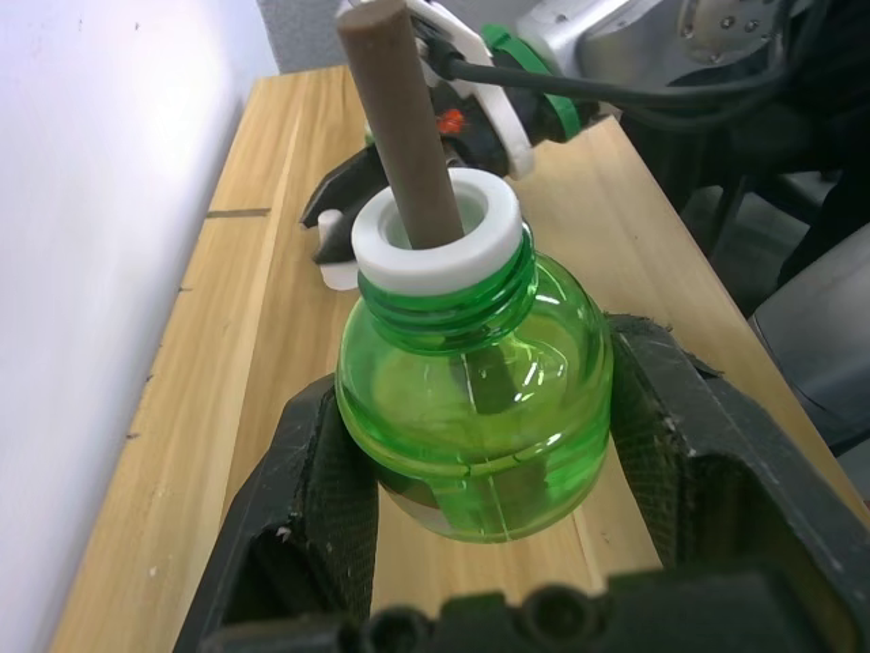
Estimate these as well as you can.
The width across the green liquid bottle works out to 1.6 inches.
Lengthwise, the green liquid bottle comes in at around 2.3 inches.
